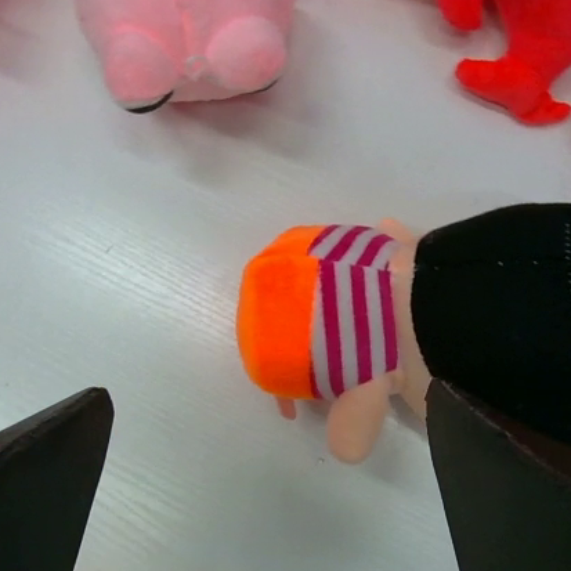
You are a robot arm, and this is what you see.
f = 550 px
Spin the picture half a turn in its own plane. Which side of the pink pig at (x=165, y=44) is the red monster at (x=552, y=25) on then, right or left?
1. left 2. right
1.
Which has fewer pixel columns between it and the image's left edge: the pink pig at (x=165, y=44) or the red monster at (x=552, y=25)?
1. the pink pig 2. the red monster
1.
